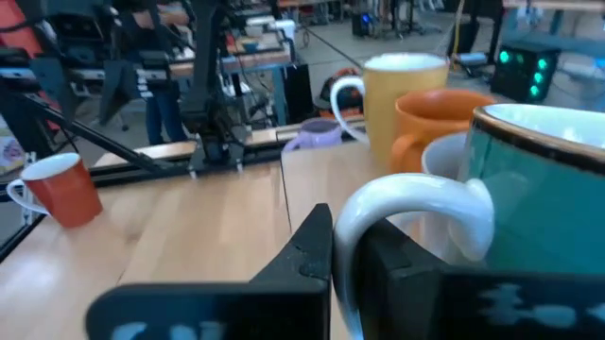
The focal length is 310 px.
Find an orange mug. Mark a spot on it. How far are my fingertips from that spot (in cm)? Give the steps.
Where the fingertips would meet: at (332, 224), depth ≈ 10.9 cm
Orange mug: at (55, 178), depth ≈ 53.6 cm
Ahead = object depth − fingertip depth = 53.6 − 10.9 = 42.7 cm
Right of the fingertips ≈ -44.7 cm
Down from the fingertips ≈ -0.8 cm
Straight-line distance = √(ahead² + right² + down²) = √(42.7² + (-44.7)² + (-0.8)²) = 61.8 cm
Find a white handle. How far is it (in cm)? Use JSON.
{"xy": [350, 80], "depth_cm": 35.9}
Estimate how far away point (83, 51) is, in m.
0.35
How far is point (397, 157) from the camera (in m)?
0.26
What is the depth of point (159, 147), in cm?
87.3
